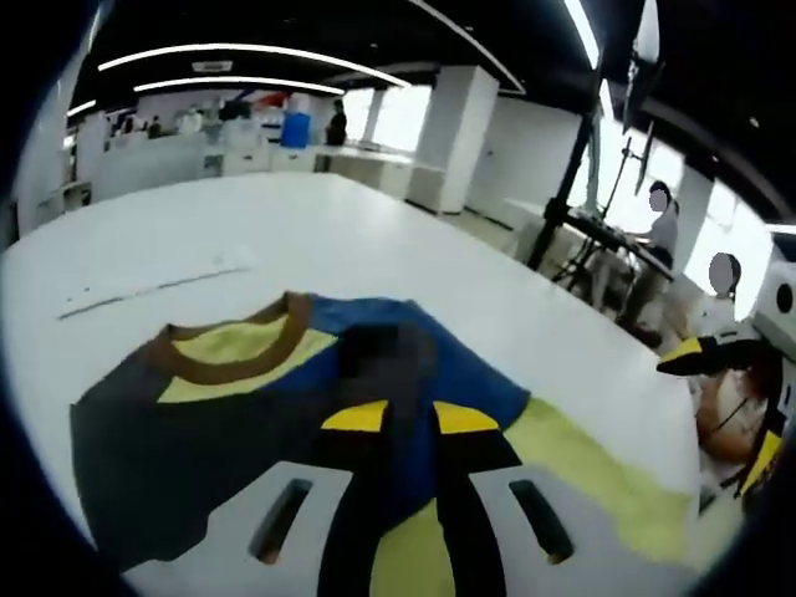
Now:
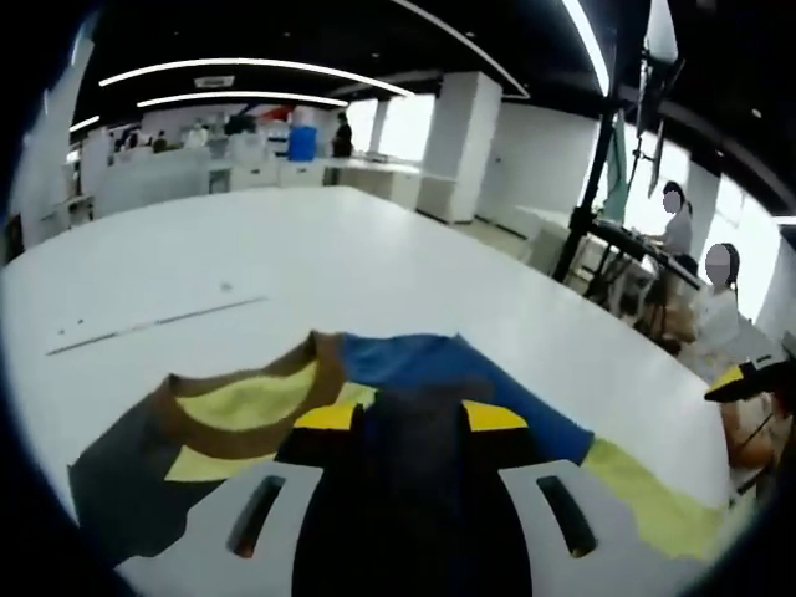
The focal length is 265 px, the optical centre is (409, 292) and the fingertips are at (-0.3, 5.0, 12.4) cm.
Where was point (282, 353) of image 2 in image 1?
[261, 309]
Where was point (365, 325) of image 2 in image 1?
[333, 290]
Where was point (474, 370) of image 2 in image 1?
[422, 328]
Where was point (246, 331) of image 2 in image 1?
[233, 293]
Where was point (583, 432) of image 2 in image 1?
[520, 390]
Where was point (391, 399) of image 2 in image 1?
[347, 344]
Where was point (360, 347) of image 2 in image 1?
[326, 305]
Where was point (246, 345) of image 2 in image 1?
[232, 303]
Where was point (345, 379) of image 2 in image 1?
[308, 327]
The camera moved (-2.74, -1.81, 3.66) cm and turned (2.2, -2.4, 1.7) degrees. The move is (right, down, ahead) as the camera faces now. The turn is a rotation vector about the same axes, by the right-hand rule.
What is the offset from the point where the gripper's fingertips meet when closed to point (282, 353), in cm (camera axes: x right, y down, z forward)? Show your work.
In image 1: (261, 309)
Lens distortion: too large to triangulate
Depth ≈ 17.3 cm
Right of the camera ≈ -9.2 cm
Down from the camera ≈ 4.5 cm
From the fingertips = (right, down, depth) − fingertips = (-9.2, 4.5, 17.3) − (-0.3, 5.0, 12.4) = (-8.9, -0.5, 4.9) cm
Would closing now pinch that exact spot? no
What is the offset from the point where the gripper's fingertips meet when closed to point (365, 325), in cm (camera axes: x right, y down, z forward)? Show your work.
In image 1: (333, 290)
Lens distortion: small
Without the rotation = (333, 290) rotated by (-2.2, 2.4, -1.7) degrees = (345, 302)
Disparity in y = 302 − 325 = -23 px
Pixels from centre = 302 − 292 = 10 px
Depth = (focal length × move down − pixels from centre × move ahead) / disparity = (265 × (-1.81) − 10 × 3.66) / (-23) = (-479.65 − 36.6) / (-23) = -516.25 / (-23) = 22.4 cm
Right of the camera = (x − centre x) × depth / focal length = (365 − 409) × 22.4 / 265 = -3.7 cm
Down from the camera = (y − centre y) × depth / focal length = (325 − 292) × 22.4 / 265 = 2.8 cm
From the fingertips = (right, down, depth) − fingertips = (-3.7, 2.8, 22.4) − (-0.3, 5.0, 12.4) = (-3.4, -2.2, 10.0) cm
Would closing now pinch that exact spot? no
